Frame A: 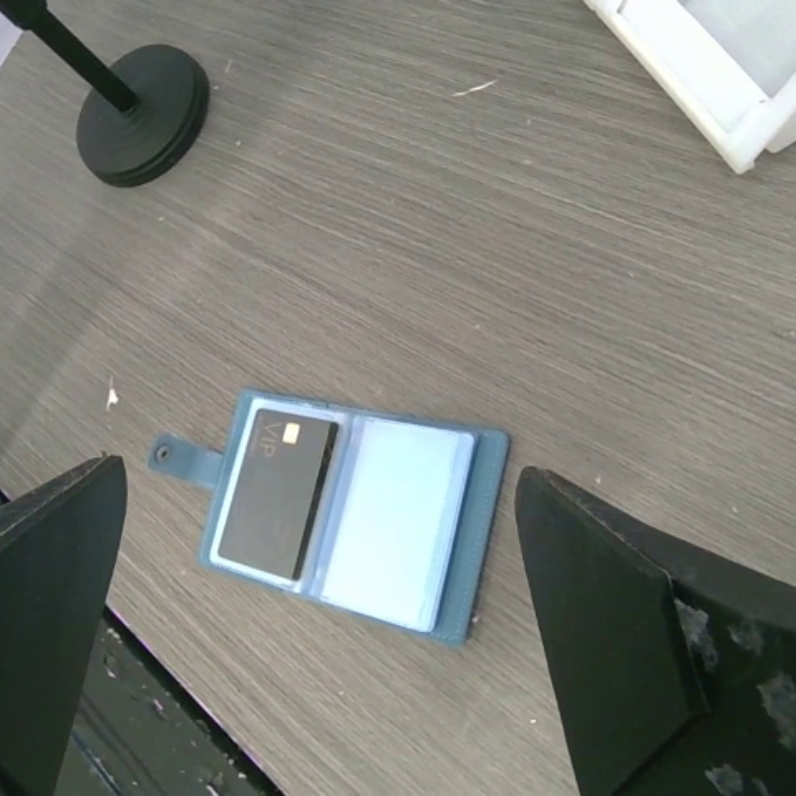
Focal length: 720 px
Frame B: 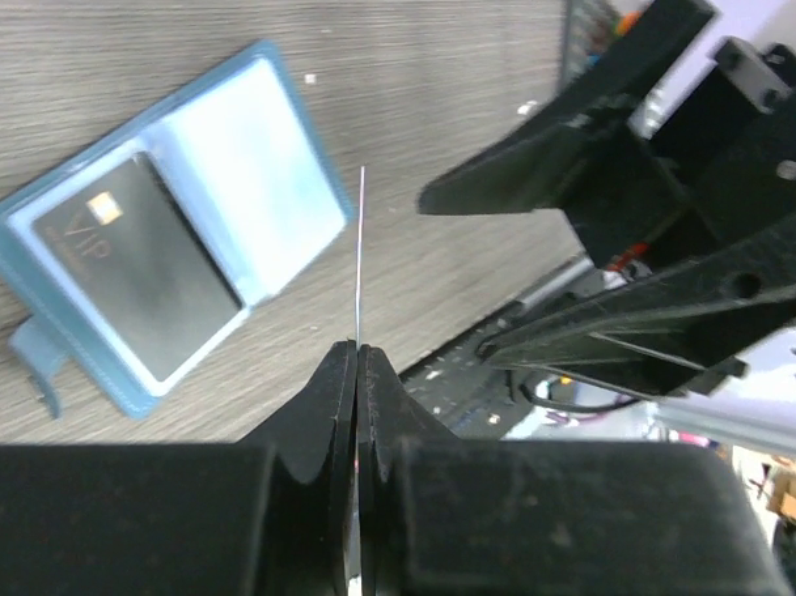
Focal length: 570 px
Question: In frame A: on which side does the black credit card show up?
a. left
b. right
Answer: a

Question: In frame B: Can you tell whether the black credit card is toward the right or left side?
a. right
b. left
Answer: b

